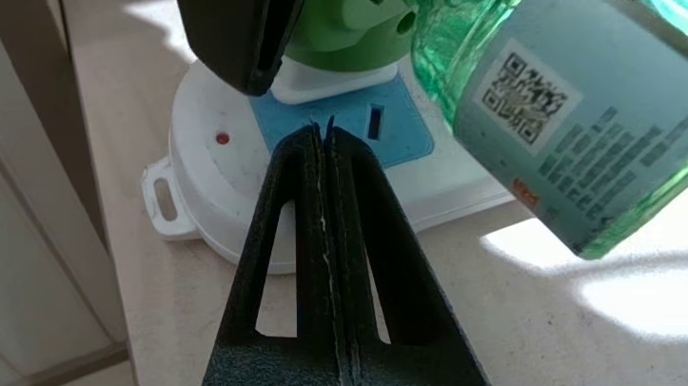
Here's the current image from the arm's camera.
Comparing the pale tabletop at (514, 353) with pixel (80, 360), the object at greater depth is pixel (80, 360).
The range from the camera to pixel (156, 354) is 156 mm.
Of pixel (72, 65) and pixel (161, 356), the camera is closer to pixel (161, 356).
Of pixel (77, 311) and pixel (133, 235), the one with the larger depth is pixel (77, 311).
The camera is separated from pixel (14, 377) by 760 mm.
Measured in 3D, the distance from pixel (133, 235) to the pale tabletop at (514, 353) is 105 mm.
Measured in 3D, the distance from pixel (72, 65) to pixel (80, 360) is 701 mm.
